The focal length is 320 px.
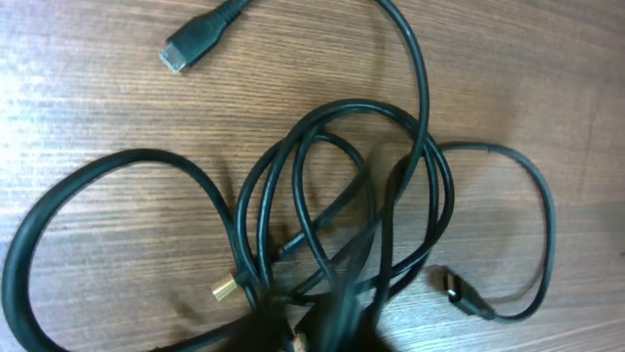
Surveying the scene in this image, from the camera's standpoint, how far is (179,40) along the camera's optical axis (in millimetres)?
145

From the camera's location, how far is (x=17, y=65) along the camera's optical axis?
0.133 meters

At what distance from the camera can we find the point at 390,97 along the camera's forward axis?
0.647 feet

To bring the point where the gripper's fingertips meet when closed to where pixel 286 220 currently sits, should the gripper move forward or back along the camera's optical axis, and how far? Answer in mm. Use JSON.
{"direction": "forward", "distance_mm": 87}

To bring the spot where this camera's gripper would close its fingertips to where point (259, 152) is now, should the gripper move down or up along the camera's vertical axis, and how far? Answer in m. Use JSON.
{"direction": "up", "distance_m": 0.047}

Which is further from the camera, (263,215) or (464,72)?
(464,72)

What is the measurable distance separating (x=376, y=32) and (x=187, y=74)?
4.38 inches

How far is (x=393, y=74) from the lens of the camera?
0.196 meters

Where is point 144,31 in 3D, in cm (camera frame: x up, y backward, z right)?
(6.8, -14.8, -8.0)

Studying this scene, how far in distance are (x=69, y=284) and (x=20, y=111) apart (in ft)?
0.263

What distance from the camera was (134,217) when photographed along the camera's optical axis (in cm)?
15.4

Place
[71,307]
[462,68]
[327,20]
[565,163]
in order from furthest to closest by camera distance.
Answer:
[565,163] > [462,68] > [327,20] > [71,307]

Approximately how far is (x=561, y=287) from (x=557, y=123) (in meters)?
0.145

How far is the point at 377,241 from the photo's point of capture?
7.76 inches

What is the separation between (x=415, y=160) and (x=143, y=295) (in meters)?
0.168

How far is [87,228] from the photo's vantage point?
0.148 m

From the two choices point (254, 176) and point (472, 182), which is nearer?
point (254, 176)

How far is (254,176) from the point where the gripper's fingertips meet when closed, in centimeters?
8.5

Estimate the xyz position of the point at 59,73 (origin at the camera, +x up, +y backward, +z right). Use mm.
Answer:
(45, -138, -112)

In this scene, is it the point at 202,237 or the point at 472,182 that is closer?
the point at 202,237

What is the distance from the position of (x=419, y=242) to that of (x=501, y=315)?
4.33 inches

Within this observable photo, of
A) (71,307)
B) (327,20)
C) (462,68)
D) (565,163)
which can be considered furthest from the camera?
(565,163)

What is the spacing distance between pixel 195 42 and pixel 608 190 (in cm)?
36.1

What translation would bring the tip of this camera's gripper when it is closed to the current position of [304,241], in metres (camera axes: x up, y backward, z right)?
(-0.003, -0.088, -0.004)

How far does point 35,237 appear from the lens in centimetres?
14.1

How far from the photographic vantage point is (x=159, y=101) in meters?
0.153

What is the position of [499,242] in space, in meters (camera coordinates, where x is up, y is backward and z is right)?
(-0.050, -0.244, 0.145)
